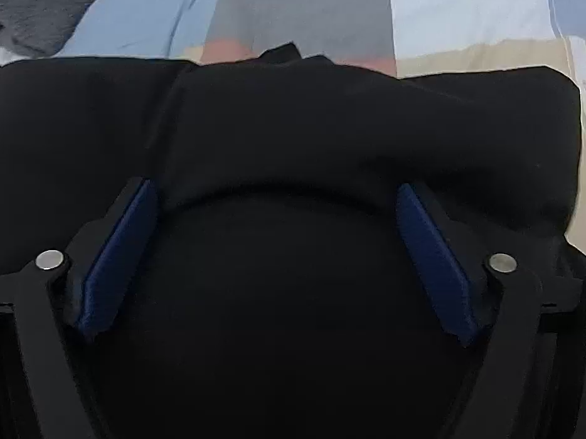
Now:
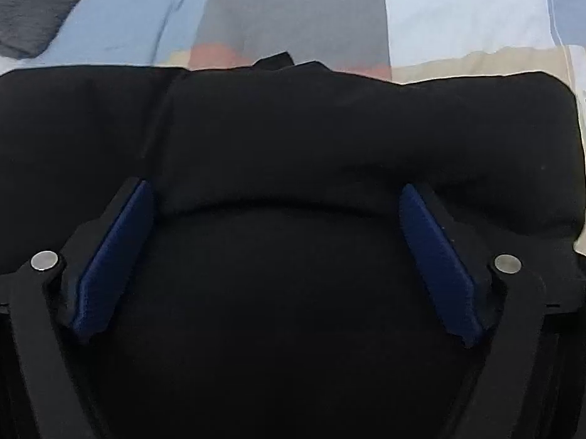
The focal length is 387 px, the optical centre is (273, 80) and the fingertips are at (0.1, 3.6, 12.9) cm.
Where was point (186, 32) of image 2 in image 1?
[198, 29]
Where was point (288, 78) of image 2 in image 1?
[293, 70]
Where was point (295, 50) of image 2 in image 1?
[302, 44]
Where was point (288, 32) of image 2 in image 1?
[296, 27]
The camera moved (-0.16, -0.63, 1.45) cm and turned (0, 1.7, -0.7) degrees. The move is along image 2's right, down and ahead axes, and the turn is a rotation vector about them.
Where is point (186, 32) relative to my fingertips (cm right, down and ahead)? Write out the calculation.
Same point in image 1: (198, 29)
Lens distortion: small
Without the rotation = (198, 29) rotated by (0, -1.7, 0.7) degrees = (187, 28)
Shift in y = 28 - 32 = -4 px, too small to triangulate
Depth by eye ≈ 36.4 cm
Right of the camera = (x - centre x) · depth / focal length = (186 - 273) · 36.4 / 387 = -8.2 cm
Down from the camera = (y - centre y) · depth / focal length = (32 - 80) · 36.4 / 387 = -4.5 cm
Offset = (right, down, depth) - fingertips = (-8.2, -4.5, 36.4) - (0.1, 3.6, 12.9) = (-8.3, -8.1, 23.5) cm
If I closed now, would that point be between the fingertips? no
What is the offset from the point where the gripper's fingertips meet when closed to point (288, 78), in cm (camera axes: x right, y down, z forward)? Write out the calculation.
Same point in image 1: (293, 70)
Lens distortion: small
Without the rotation = (293, 70) rotated by (0, -1.7, 0.7) degrees = (282, 70)
Shift in y = 70 - 78 = -8 px, too small to triangulate
Depth by eye ≈ 13.2 cm
Right of the camera = (x - centre x) · depth / focal length = (288 - 273) · 13.2 / 387 = 0.5 cm
Down from the camera = (y - centre y) · depth / focal length = (78 - 80) · 13.2 / 387 = -0.1 cm
Offset = (right, down, depth) - fingertips = (0.5, -0.1, 13.2) - (0.1, 3.6, 12.9) = (0.4, -3.7, 0.3) cm
If I closed now, would that point be between the fingertips? no
